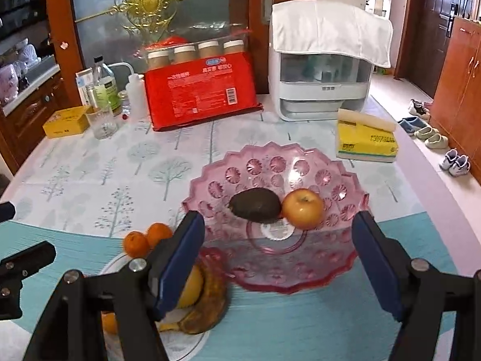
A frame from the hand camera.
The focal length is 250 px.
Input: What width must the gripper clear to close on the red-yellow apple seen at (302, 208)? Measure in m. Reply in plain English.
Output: Edge to edge, the red-yellow apple seen at (302, 208) spans 0.065 metres.
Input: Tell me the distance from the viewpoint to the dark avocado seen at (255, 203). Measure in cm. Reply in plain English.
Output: The dark avocado seen at (255, 203) sits 37.1 centimetres from the camera.
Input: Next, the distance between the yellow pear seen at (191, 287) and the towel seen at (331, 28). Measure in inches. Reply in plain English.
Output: distance from the yellow pear seen at (191, 287) to the towel seen at (331, 28) is roughly 21.5 inches
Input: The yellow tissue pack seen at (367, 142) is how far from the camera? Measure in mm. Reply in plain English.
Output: The yellow tissue pack seen at (367, 142) appears at a camera distance of 505 millimetres.
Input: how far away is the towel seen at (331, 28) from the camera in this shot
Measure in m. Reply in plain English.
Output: The towel seen at (331, 28) lies at roughly 0.499 metres from the camera.
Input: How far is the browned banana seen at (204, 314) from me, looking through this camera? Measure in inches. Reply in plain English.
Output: The browned banana seen at (204, 314) appears at a camera distance of 9.9 inches.
